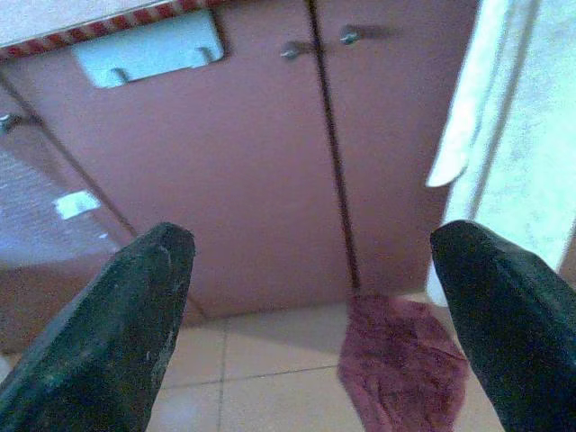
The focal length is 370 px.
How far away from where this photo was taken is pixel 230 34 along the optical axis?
1.218 feet

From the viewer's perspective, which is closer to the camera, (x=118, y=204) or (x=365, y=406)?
(x=118, y=204)

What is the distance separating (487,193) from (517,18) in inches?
7.54

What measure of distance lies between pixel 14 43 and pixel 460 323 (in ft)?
1.354

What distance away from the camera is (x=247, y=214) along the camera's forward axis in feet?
1.992

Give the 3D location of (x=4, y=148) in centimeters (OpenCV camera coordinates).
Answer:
(-36.5, -8.2, 46.7)

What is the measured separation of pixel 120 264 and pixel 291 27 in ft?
1.183

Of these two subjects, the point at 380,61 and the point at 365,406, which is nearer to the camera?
the point at 380,61

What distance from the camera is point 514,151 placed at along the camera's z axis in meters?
0.355

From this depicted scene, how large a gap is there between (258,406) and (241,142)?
1.906 ft

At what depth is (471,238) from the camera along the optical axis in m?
0.084

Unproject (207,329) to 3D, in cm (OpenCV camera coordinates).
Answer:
(-19.6, 29.2, 88.9)

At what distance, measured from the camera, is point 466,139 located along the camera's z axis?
1.230 ft

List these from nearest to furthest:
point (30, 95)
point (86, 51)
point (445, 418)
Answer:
point (86, 51) < point (30, 95) < point (445, 418)

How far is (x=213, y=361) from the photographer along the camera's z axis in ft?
2.755

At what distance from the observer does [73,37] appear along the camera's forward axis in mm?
323

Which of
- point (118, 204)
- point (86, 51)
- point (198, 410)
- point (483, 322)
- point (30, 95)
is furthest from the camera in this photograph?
point (198, 410)

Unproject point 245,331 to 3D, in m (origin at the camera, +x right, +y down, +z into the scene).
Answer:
(-0.100, 0.289, 0.867)

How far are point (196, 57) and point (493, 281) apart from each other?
383 millimetres

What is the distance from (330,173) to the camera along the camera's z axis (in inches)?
21.10

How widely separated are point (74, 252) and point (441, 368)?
75.3 centimetres

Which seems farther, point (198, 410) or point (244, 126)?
point (198, 410)

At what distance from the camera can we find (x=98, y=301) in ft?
0.205
